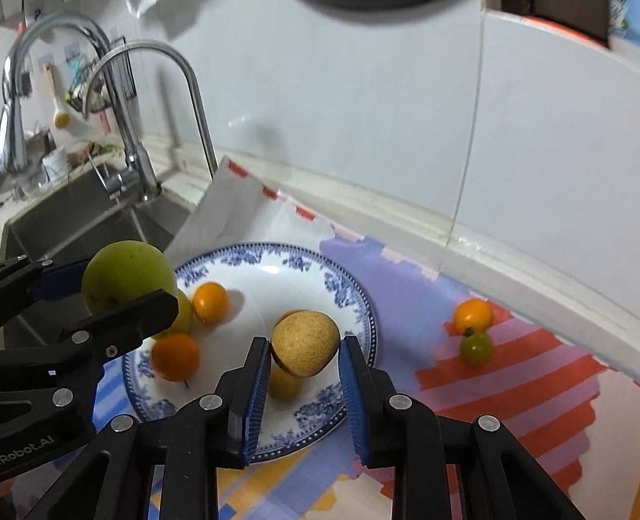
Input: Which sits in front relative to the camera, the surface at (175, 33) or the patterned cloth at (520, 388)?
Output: The patterned cloth at (520, 388)
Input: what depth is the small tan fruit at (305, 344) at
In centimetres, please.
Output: Approximately 11.3 cm
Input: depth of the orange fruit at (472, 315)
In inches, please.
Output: Approximately 8.8 in
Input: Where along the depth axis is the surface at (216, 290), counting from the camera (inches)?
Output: Approximately 9.9 in
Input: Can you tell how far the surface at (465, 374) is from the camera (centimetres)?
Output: Approximately 20.8 cm
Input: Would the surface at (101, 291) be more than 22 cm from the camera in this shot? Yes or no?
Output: No
